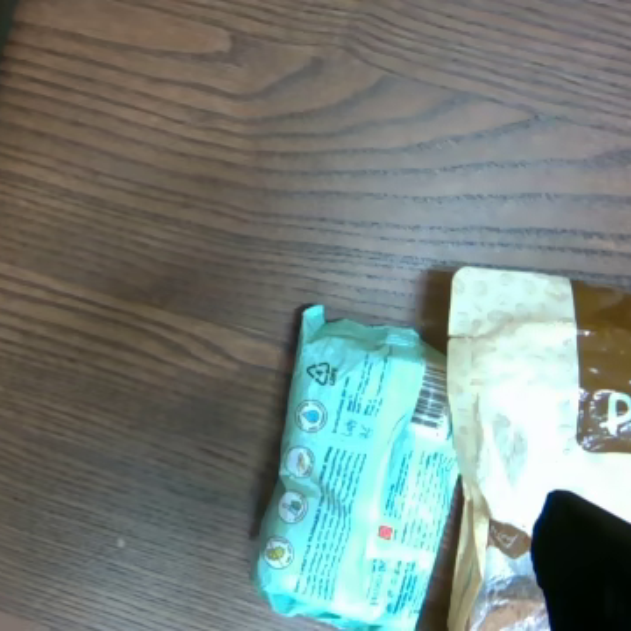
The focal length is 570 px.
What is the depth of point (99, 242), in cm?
25.2
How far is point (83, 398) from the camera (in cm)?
25.8
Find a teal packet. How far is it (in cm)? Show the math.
Pixel: (358, 510)
Edge pixels: (282, 457), (452, 490)
Span in the image = √((452 - 282)² + (490 - 457)²) = 173 px
Actual span ≈ 7.0 cm
Distance = focal length · actual span / span in the image = 570 · 7.0 / 173 = 23.1 cm
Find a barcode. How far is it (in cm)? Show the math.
Pixel: (428, 418)
Edge pixels: (430, 363), (430, 426)
Span in the image = 426 - 363 = 63 px
Actual span ≈ 2.5 cm
Distance = focal length · actual span / span in the image = 570 · 2.5 / 63 = 22.6 cm
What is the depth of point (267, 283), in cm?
24.8
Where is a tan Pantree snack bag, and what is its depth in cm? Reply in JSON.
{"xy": [630, 395], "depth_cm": 19.2}
